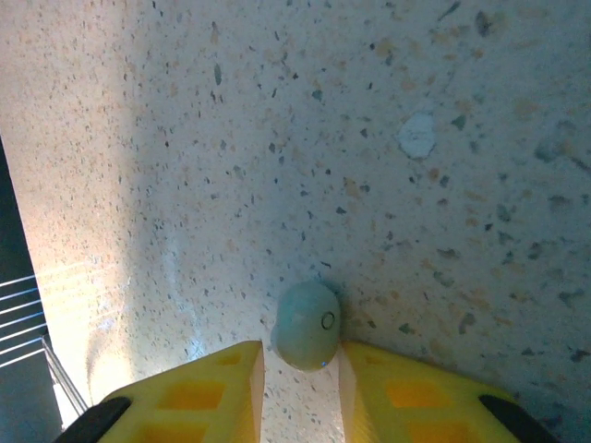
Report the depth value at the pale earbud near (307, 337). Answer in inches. 3.1 inches
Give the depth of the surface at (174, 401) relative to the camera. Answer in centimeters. 6.9 centimeters
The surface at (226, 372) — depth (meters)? 0.073 meters
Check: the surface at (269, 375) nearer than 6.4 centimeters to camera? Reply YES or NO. NO
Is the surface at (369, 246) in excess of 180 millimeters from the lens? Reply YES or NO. NO
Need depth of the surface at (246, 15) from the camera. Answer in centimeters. 9.1 centimeters
